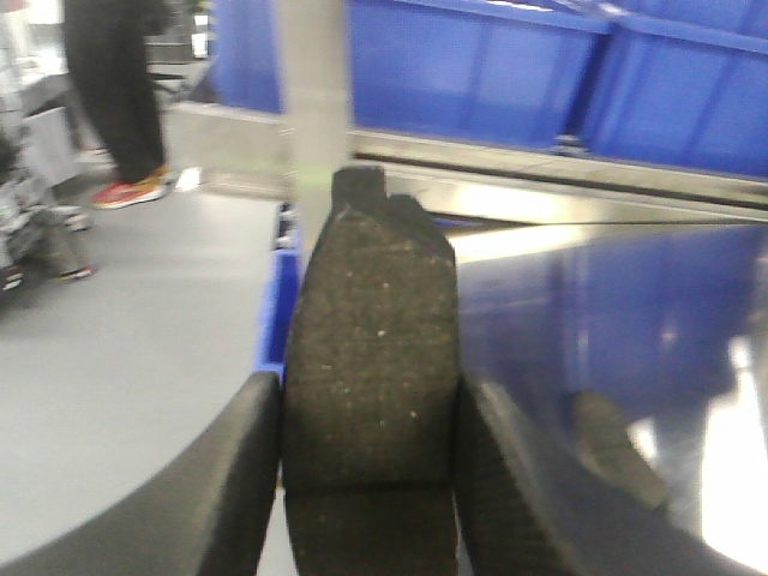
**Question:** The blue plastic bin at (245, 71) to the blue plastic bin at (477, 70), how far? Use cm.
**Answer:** 27.9 cm.

